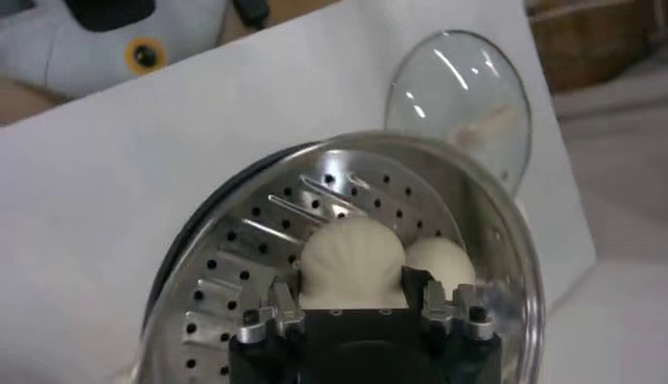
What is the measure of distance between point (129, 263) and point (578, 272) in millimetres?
744

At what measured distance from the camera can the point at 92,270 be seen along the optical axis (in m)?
0.34

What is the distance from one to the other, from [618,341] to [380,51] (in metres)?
0.58

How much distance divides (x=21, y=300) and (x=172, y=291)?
22.0cm

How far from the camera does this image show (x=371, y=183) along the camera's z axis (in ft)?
0.97

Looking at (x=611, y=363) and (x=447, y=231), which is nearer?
(x=447, y=231)

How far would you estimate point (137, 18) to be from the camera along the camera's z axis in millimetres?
764

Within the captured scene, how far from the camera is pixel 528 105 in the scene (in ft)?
1.90

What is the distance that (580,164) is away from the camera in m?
1.07

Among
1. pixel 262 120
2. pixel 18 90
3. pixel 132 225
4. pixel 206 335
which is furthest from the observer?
pixel 18 90

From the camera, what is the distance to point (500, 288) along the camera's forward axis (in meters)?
0.31

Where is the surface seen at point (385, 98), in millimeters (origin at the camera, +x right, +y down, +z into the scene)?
(67, -136, 470)

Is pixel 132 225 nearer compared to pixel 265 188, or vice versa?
pixel 265 188

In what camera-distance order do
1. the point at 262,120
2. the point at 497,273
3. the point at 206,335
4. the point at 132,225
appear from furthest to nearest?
the point at 262,120, the point at 132,225, the point at 497,273, the point at 206,335

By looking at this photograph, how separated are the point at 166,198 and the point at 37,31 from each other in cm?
68.0

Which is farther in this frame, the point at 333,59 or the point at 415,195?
the point at 333,59

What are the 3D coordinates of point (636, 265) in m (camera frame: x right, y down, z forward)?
(0.569, 0.127, 0.646)

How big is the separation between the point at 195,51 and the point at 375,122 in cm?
59.4

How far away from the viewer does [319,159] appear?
0.889 feet

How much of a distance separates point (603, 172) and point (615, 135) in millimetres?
253

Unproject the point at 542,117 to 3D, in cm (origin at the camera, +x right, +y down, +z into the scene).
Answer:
(36.0, -14.2, 59.8)

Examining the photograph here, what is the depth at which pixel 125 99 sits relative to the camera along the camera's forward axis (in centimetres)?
34.6

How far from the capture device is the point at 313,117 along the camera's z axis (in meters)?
0.43
